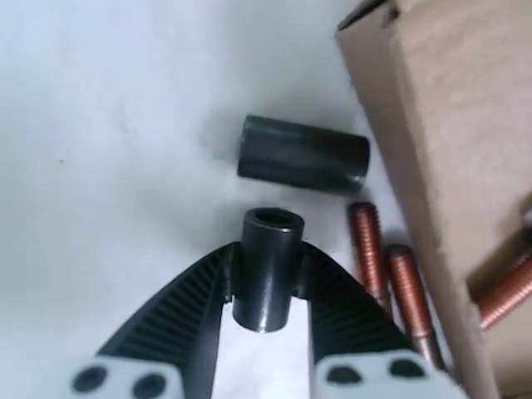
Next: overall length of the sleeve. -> The longest side of the sleeve is approximately 4.1 centimetres.
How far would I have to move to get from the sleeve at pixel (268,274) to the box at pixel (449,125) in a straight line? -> The real-world distance between the sleeve and the box is approximately 8.0 centimetres.
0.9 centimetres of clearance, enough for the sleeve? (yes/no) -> No.
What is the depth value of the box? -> The range from the camera to the box is 12.9 centimetres.
